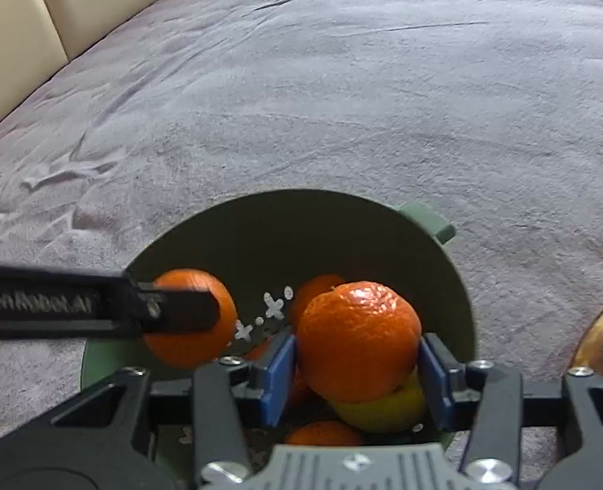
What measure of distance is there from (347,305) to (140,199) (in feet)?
1.223

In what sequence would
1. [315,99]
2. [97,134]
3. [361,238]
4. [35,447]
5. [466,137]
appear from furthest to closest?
[97,134] → [315,99] → [466,137] → [361,238] → [35,447]

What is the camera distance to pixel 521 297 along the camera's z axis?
0.257 metres

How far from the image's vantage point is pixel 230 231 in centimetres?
27.7

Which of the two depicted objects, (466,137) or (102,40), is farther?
(102,40)

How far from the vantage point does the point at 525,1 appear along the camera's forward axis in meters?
0.595

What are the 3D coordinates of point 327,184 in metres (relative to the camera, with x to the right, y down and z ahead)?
(0.022, -0.051, 0.384)

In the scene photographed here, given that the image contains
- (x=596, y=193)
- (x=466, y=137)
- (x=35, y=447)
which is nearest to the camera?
(x=35, y=447)

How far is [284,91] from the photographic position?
0.531 meters

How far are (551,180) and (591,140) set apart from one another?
7.5cm

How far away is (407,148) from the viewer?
1.284ft

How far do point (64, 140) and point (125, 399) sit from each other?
69.1 centimetres

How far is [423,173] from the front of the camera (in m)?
0.363

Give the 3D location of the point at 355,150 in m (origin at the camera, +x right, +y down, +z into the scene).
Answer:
(0.049, -0.088, 0.409)

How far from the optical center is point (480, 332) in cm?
25.1

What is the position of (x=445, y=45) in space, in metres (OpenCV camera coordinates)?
(0.184, -0.263, 0.529)

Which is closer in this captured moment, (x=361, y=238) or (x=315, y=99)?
(x=361, y=238)

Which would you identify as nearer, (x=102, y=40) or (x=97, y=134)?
(x=97, y=134)

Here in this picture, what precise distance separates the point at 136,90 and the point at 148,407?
2.357 ft

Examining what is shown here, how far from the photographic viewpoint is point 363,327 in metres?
0.126

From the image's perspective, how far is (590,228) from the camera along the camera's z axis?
0.274 m

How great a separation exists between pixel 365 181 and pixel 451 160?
0.251ft

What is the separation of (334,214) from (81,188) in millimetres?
387
